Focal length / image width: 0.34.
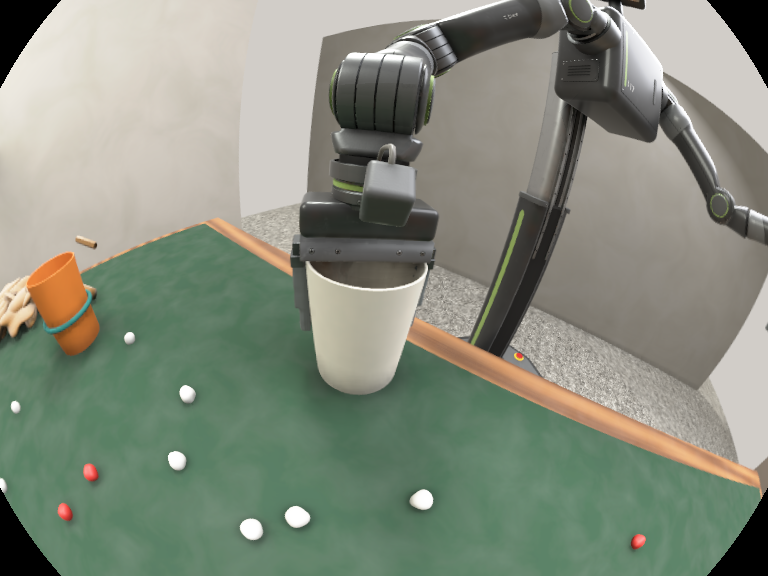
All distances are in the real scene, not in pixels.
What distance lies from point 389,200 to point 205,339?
299mm

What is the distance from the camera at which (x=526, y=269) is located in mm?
717

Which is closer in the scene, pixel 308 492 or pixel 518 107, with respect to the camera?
pixel 308 492

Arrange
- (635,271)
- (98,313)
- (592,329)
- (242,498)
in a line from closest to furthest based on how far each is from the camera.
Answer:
(242,498), (98,313), (635,271), (592,329)

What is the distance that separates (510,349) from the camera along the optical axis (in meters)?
1.056

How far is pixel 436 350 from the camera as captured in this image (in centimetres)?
33.4

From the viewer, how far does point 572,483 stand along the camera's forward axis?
0.532ft

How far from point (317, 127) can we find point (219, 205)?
150.3 cm

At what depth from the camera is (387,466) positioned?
189 millimetres

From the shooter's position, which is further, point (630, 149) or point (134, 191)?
point (630, 149)

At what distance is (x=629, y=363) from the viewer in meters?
1.370

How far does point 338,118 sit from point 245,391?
0.860 ft

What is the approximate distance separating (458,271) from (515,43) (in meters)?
1.974

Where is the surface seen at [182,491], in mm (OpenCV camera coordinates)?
(-168, 169, 122)

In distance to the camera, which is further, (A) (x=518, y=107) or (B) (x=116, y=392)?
(A) (x=518, y=107)

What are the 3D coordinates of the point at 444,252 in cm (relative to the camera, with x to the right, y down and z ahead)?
(52.1, -30.5, 219.0)

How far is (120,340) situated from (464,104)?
221.3 cm

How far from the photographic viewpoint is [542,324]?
5.602 feet

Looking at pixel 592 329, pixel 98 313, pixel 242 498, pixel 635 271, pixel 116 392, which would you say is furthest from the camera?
pixel 592 329

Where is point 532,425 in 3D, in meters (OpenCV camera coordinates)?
(0.165, 0.153, 0.230)

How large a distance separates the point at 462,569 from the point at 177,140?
76.24 inches

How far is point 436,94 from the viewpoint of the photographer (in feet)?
5.378

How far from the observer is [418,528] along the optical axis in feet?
0.462
